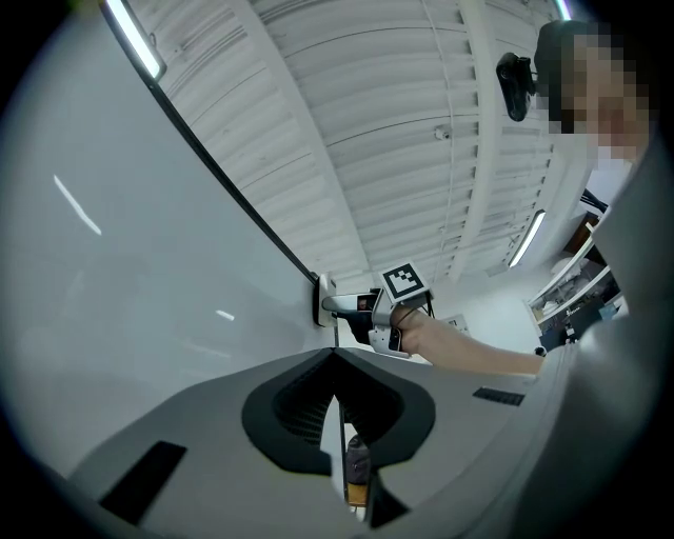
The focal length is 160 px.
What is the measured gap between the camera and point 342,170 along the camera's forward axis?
1.295m

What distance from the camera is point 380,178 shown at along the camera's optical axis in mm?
1365

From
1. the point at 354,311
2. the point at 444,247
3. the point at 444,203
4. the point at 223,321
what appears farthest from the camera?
the point at 444,247

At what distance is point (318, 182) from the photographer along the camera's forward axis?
1373mm

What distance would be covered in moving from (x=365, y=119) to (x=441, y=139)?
71.1 centimetres

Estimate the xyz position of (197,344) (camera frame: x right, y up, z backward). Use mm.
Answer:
(-129, -77, -114)

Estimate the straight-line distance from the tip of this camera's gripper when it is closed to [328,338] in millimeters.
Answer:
283

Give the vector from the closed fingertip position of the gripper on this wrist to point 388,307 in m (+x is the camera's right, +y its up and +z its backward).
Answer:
(0.084, -0.020, -0.145)

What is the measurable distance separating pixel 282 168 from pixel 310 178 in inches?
10.16

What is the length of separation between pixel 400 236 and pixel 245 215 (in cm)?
202.1

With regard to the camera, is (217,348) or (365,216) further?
(365,216)

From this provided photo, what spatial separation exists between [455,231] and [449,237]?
0.431 ft

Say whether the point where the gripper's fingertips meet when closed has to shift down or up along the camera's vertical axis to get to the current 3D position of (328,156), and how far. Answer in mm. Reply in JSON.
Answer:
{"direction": "up", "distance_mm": 845}

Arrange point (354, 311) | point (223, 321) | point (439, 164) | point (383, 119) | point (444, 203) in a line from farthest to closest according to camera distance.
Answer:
point (444, 203) → point (439, 164) → point (383, 119) → point (354, 311) → point (223, 321)

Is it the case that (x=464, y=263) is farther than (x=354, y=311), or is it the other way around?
(x=464, y=263)

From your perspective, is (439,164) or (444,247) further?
(444,247)

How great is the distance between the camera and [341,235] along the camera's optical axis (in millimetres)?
1895

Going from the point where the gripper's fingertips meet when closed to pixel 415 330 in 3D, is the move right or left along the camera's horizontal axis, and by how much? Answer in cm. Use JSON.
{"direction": "right", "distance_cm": 12.9}

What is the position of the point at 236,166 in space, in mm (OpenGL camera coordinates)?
(-870, 876, -1168)

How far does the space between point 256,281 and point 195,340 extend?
11.9 cm

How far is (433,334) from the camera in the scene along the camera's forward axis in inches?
8.51

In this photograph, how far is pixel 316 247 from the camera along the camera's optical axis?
2.045 m

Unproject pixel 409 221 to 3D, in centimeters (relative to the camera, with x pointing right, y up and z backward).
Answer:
(90.9, 51.5, -177.5)

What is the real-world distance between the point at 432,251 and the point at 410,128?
1.766m

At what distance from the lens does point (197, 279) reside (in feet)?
0.452

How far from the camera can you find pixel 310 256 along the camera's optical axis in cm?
217.2

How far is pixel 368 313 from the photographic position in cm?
29.1
